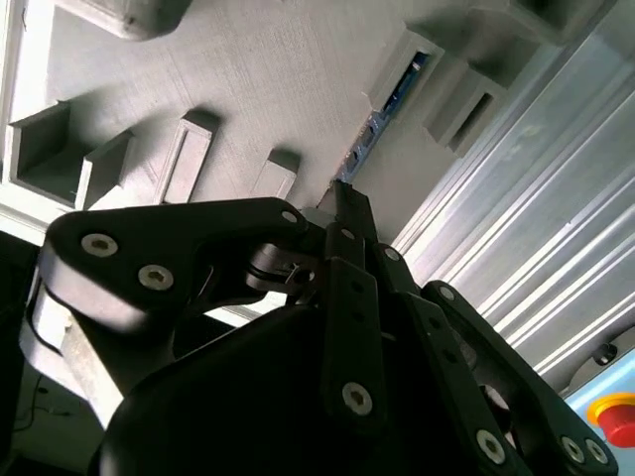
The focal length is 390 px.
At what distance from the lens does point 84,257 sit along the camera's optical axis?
72 mm

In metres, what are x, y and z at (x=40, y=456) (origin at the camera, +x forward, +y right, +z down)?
(1.767, -1.255, 1.009)

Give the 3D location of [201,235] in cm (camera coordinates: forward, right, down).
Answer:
(9.3, -2.7, 0.0)

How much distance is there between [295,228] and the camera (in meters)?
0.117

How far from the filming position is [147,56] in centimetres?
18.9

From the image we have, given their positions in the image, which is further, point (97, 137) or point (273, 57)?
point (97, 137)

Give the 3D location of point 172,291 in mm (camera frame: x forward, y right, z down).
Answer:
(74, -27, 11)

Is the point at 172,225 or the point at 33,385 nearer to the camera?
the point at 172,225

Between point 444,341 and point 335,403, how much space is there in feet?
0.127

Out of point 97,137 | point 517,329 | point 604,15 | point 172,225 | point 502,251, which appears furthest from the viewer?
point 517,329

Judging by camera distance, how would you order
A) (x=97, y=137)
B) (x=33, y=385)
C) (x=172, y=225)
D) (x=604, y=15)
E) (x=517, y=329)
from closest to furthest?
(x=172, y=225) < (x=604, y=15) < (x=97, y=137) < (x=517, y=329) < (x=33, y=385)

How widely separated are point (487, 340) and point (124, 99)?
19.9 cm

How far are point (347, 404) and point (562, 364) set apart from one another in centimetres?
30.8

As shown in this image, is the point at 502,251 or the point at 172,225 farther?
the point at 502,251

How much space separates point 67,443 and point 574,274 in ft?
6.960

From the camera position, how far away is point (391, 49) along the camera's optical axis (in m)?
0.184

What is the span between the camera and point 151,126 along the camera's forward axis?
8.19 inches

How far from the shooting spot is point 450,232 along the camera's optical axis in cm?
24.3

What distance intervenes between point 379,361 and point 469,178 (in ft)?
0.571

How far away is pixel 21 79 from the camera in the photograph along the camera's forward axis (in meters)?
0.204

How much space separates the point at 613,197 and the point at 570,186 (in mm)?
28

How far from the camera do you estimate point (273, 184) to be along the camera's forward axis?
0.213 meters

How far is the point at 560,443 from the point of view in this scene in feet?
0.265
